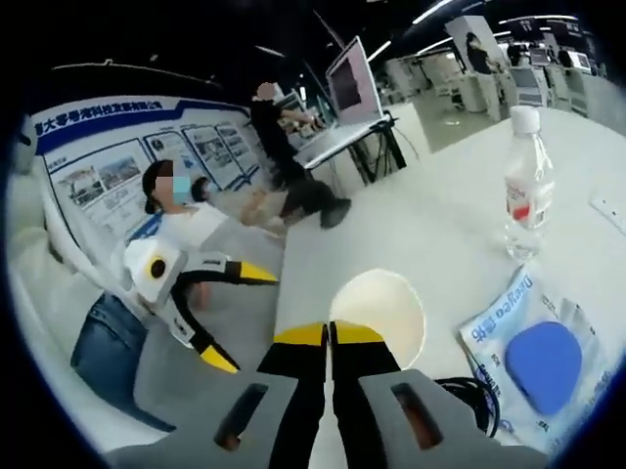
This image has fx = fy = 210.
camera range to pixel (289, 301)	0.34 metres
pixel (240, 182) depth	3.24 metres
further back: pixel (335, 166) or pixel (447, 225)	pixel (335, 166)
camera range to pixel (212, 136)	2.90 metres
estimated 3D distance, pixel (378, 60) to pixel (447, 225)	5.44 metres
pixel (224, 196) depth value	1.68 metres
